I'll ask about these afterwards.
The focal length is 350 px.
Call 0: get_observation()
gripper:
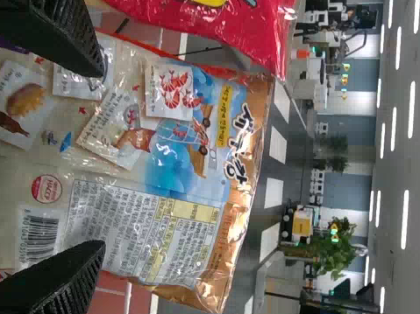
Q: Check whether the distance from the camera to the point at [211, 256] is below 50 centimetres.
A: yes
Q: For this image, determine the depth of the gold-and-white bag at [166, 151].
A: 20.8 centimetres
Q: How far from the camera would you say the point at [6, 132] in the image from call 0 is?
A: 18.4 centimetres
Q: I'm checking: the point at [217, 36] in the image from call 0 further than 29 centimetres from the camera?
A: no
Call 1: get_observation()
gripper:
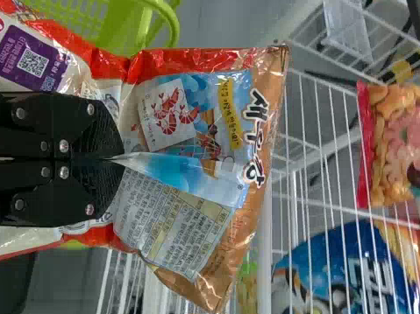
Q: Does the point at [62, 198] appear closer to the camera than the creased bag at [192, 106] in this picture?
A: yes
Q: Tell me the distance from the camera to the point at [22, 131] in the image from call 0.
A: 18.6 centimetres
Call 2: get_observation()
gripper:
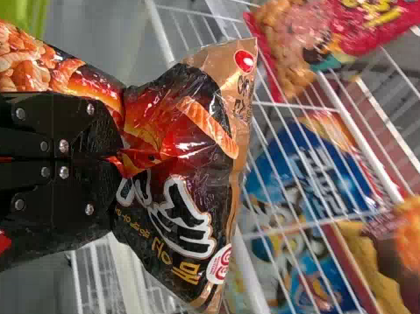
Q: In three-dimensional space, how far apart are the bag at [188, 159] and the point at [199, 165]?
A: 0.7 centimetres
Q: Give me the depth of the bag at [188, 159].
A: 16.5 centimetres
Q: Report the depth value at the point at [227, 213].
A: 18.3 centimetres
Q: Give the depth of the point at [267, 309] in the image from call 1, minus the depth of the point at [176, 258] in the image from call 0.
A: 7.8 centimetres
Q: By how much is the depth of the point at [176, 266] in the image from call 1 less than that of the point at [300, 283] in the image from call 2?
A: 24.3 centimetres
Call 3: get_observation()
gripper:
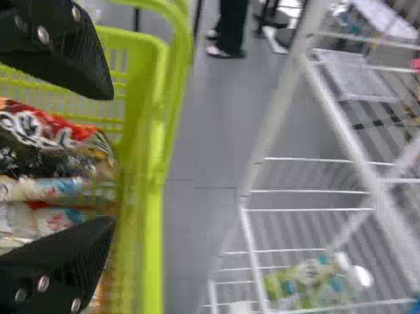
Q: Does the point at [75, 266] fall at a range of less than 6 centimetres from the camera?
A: no
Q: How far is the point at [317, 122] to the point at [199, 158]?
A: 76.4 centimetres
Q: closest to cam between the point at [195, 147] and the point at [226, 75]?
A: the point at [195, 147]
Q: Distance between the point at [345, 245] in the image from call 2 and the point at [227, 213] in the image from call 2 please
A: 21.3 centimetres
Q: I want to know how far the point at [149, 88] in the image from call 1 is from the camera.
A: 20.4 centimetres
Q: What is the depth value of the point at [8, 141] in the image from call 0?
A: 18.4 centimetres
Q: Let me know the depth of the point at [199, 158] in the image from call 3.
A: 158.5 centimetres
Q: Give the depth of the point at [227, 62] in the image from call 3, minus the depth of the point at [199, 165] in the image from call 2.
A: 201.4 centimetres
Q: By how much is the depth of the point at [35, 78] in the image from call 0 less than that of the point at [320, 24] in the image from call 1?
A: 199.0 centimetres
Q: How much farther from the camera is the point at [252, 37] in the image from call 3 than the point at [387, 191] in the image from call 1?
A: 212.0 centimetres
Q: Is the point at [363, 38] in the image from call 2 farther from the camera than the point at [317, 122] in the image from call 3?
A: no
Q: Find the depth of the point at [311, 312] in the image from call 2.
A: 42.9 centimetres
